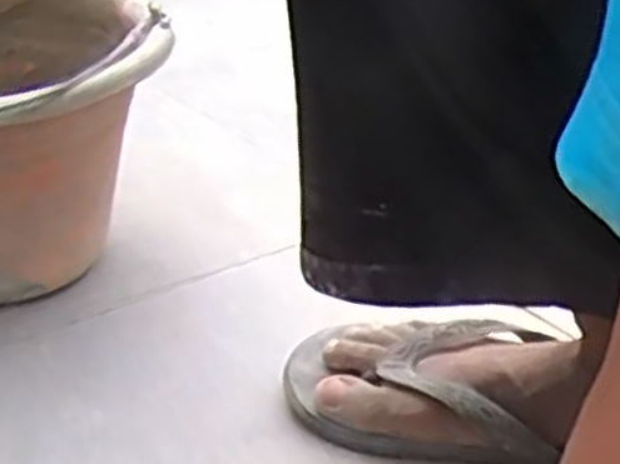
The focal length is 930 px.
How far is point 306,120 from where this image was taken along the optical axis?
1.388ft

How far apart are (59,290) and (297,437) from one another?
0.663ft

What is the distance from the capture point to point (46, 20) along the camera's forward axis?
0.659m

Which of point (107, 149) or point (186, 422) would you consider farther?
point (107, 149)

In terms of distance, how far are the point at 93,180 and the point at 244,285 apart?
0.129 meters

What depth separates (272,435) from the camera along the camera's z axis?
0.520m

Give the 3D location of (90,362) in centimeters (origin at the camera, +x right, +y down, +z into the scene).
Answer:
(-13.5, 8.0, 56.1)

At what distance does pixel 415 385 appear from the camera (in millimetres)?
512

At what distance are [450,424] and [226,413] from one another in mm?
125

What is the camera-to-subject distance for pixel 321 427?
52.3 centimetres

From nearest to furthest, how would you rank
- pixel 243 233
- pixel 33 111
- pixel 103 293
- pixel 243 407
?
pixel 33 111 < pixel 243 407 < pixel 103 293 < pixel 243 233

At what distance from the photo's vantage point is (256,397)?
544mm

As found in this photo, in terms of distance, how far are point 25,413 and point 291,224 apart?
0.288m

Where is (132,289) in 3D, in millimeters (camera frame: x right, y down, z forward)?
(-122, 39, 631)

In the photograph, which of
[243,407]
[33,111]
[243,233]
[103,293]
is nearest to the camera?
[33,111]

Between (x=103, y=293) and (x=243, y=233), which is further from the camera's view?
(x=243, y=233)

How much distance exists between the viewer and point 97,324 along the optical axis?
595 millimetres

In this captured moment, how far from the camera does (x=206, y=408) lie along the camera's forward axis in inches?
21.00

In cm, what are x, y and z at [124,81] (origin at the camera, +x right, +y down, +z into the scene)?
(-10.4, -8.4, 52.3)

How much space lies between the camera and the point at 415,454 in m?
0.511

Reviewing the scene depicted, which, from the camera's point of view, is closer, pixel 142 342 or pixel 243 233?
pixel 142 342

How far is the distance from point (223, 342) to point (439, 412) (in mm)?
148

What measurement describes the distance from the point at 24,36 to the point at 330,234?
337 millimetres
